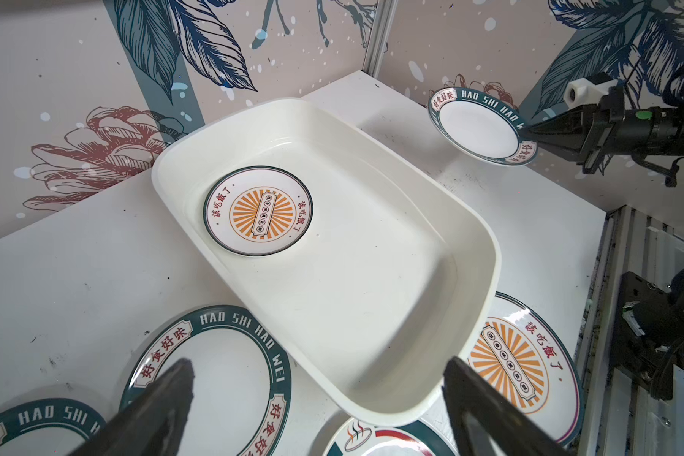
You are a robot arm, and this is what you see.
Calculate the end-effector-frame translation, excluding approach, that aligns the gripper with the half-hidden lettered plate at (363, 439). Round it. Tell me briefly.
Move 5cm to the right and 25cm down.
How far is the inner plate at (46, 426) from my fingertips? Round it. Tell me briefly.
35cm away.
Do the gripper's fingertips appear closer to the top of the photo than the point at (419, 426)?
Yes.
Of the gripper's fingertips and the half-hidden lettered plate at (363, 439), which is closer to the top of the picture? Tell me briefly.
The gripper's fingertips are nearer the top of the picture than the half-hidden lettered plate at (363, 439).
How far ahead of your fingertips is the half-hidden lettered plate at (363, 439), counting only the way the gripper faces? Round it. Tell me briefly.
Estimated 9cm.
